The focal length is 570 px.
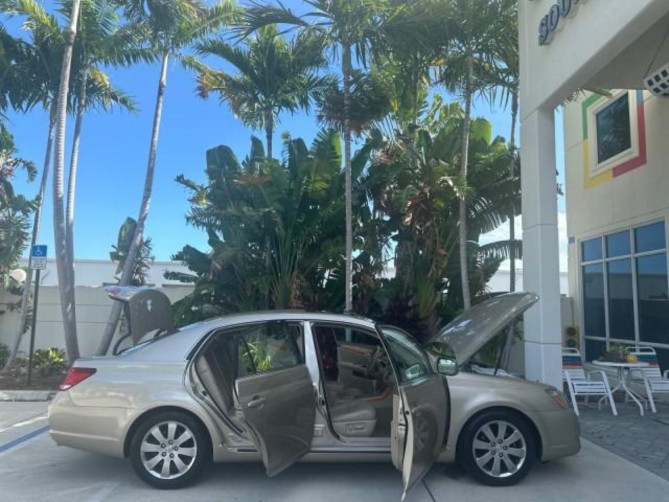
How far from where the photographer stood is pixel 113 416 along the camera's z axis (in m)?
4.84

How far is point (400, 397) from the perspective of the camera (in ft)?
13.3

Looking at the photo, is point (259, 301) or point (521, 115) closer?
point (521, 115)

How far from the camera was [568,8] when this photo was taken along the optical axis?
698 cm

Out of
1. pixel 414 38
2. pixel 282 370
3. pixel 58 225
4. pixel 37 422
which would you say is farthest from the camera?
pixel 58 225

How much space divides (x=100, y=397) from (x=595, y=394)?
6887mm

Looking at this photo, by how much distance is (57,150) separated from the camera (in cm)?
1070

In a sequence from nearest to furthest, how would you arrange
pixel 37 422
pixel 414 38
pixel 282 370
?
pixel 282 370 < pixel 37 422 < pixel 414 38

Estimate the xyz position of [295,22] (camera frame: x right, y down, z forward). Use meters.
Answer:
(-0.63, -3.67, 9.15)

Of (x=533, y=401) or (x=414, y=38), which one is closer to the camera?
(x=533, y=401)

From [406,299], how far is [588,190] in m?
5.09

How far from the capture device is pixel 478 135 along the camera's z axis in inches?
470

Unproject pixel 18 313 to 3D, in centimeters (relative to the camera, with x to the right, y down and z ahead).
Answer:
(-695, 138, 1252)

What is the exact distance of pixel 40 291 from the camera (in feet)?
40.9

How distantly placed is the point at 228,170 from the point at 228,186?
411 mm

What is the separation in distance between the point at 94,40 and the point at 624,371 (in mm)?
11304

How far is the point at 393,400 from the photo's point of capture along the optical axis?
485 centimetres

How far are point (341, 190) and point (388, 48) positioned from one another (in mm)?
2998

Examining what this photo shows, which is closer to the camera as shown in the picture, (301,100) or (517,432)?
(517,432)

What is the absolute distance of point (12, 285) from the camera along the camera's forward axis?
1240cm

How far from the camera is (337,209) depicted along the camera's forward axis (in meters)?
10.9

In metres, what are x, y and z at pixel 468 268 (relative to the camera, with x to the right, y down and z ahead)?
(2.61, 0.34, 11.10)

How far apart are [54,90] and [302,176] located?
5.68 meters
